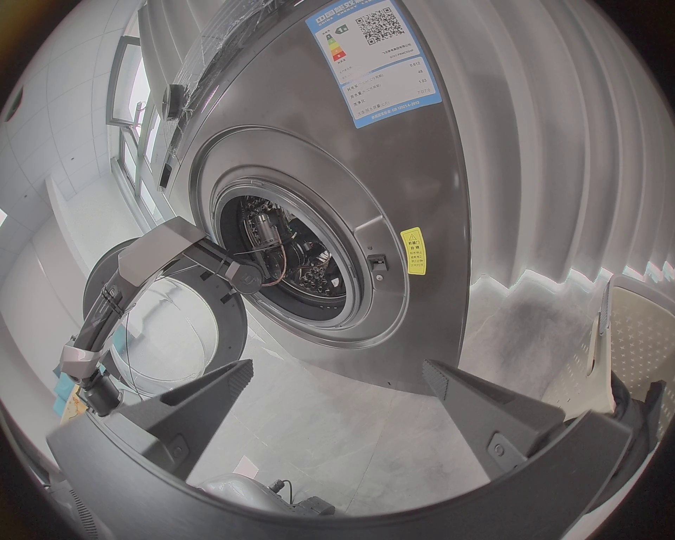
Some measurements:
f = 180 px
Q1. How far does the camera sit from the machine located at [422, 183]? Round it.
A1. 13 cm

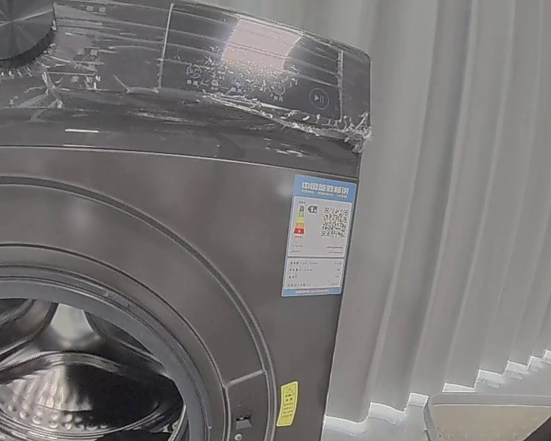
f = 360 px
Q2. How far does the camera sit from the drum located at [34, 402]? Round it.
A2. 52 cm

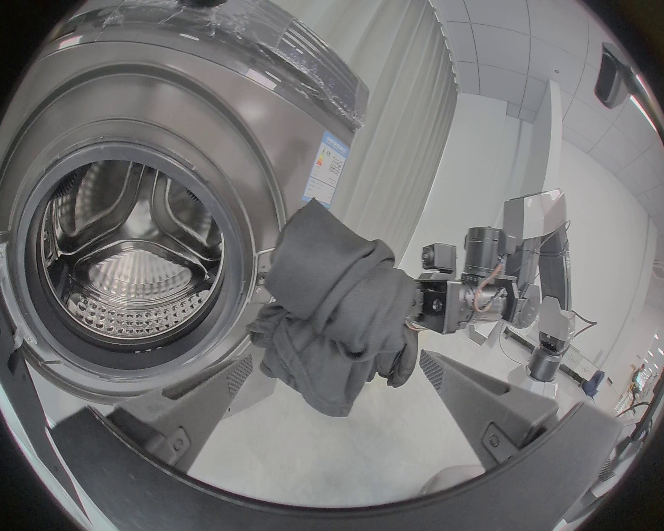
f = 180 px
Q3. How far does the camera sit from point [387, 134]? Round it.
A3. 95 cm

